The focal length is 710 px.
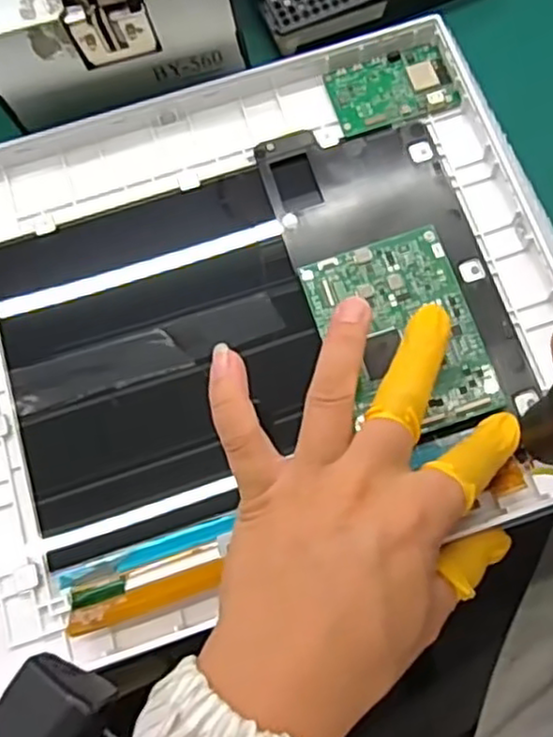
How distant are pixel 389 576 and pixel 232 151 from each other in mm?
231

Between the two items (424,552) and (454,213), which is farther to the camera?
(454,213)

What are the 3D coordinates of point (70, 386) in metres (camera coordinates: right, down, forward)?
(-0.289, 0.025, 1.050)

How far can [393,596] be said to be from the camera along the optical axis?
24.4cm

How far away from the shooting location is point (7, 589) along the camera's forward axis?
32.6 centimetres

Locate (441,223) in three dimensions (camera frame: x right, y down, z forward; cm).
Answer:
(8.3, -7.2, 34.3)

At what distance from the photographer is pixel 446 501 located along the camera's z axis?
0.259m

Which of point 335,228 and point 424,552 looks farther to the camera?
point 335,228

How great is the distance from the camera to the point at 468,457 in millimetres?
277

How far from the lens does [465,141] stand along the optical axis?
35.7cm

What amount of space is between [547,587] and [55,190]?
1.350 feet

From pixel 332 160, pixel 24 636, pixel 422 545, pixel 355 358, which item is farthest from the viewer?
pixel 332 160

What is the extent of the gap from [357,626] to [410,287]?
0.159 m

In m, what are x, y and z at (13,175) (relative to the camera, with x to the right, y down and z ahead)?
(-0.133, -0.100, 0.379)

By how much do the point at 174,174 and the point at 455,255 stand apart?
5.84 inches

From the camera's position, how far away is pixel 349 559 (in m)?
0.244

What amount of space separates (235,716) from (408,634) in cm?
6.5

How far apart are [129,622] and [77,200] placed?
207 millimetres

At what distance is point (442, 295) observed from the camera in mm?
327

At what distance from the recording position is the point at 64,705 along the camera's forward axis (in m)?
0.225

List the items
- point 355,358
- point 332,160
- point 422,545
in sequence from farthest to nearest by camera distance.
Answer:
point 332,160 → point 355,358 → point 422,545

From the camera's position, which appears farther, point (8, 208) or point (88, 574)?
point (8, 208)

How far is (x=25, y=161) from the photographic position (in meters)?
0.379
